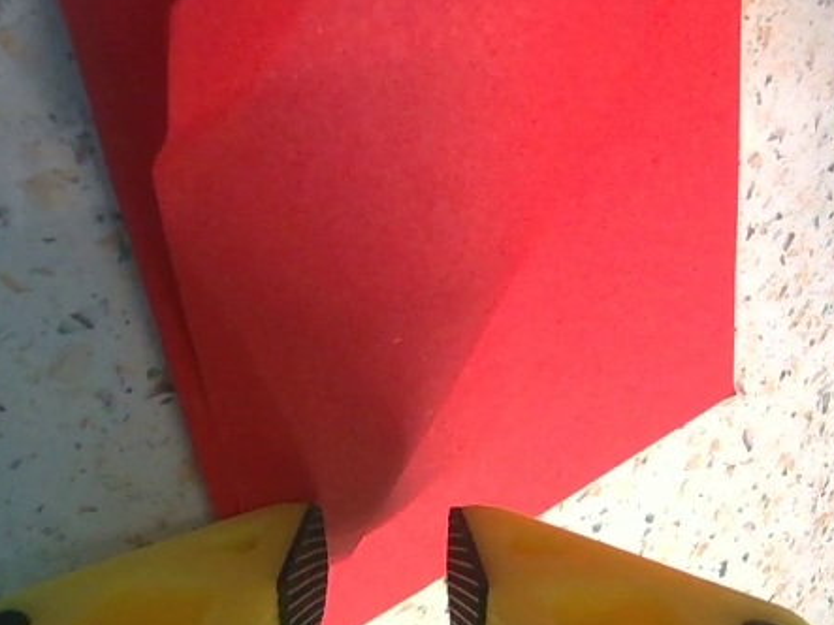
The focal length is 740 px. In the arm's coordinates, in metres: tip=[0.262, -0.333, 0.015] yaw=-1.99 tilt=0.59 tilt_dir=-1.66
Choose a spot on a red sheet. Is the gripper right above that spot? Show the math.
Red sheet: pixel (445, 177)
Where the gripper would land: (362, 518)
Gap right in the picture ≈ 0.011 m
Gap up in the picture ≈ 0.046 m
Picture right, in the arm's axes = (cos(yaw), sin(yaw)) = (cos(-1.99), sin(-1.99)) = (-0.407, -0.913)
Picture up, in the arm's axes = (-sin(yaw), cos(yaw)) = (0.913, -0.407)
Move = gap right × picture right + gap up × picture up = 0.011 × (-0.407, -0.913) + 0.046 × (0.913, -0.407) = (0.038, -0.029) m
New position = tip + move = (0.262, -0.333) + (0.038, -0.029) = (0.300, -0.362) m
Distance to move = √(0.038² + (-0.029)²) = 0.048 m
Lined up (within 0.02 m)? 0.048 ≥ 0.02, so no
